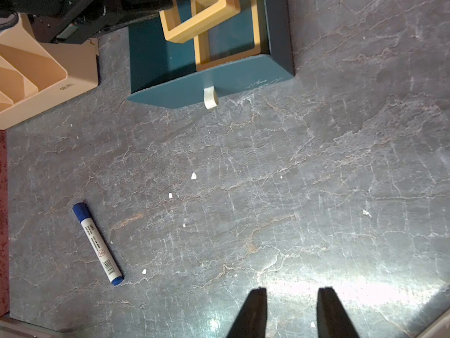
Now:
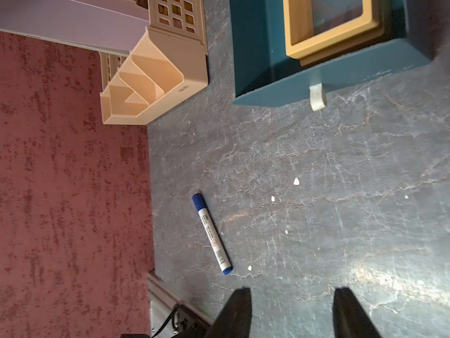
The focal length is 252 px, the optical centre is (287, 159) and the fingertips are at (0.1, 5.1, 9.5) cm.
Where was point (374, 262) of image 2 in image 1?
[259, 235]
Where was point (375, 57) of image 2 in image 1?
[252, 68]
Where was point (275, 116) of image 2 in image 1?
[173, 117]
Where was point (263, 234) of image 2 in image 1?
[160, 233]
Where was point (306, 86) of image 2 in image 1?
[200, 88]
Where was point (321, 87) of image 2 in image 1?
[214, 89]
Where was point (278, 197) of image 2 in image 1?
[176, 193]
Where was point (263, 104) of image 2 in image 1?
[161, 104]
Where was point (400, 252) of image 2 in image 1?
[278, 221]
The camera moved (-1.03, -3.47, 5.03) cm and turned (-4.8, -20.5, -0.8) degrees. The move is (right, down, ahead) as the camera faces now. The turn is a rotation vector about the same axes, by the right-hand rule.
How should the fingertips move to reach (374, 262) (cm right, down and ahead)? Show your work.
Match in image 1: (259, 235)
Lens distortion: small
Without the rotation = (259, 235) rotated by (4.8, 20.5, 0.8) degrees = (349, 214)
Parallax in y = 214 − 262 = -48 px
Pixels from centre = 214 − 159 = 55 px
Depth = (focal length × move down − pixels from centre × move ahead) ÷ parallax = (252 × (-3.47) − 55 × 5.03) ÷ (-48) = (-874.44 − 276.65) ÷ (-48) = -1151.09 ÷ (-48) = 24.0 cm
Right of the camera ≈ 8.3 cm
Down from the camera ≈ 9.1 cm
From the fingertips = (right, down, depth) − fingertips = (8.3, 9.1, 24.0) − (0.1, 5.1, 9.5) = (8.2, 4.0, 14.5) cm
Between the fingers? no
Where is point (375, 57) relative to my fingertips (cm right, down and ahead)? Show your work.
Match in image 1: (252, 68)
Lens distortion: small
Without the rotation = (252, 68) rotated by (4.8, 20.5, 0.8) degrees = (345, 42)
Parallax in x = 345 − 375 = -30 px
Pixels from centre = 345 − 287 = 58 px
Depth = (focal length × move right − pixels from centre × move ahead) ÷ parallax = (252 × (-1.03) − 58 × 5.03) ÷ (-30) = (-259.56 − 291.74) ÷ (-30) = -551.3 ÷ (-30) = 18.4 cm
Right of the camera ≈ 6.5 cm
Down from the camera ≈ -6.9 cm
From the fingertips = (right, down, depth) − fingertips = (6.5, -6.9, 18.4) − (0.1, 5.1, 9.5) = (6.4, -12.0, 8.9) cm
Between the fingers? no
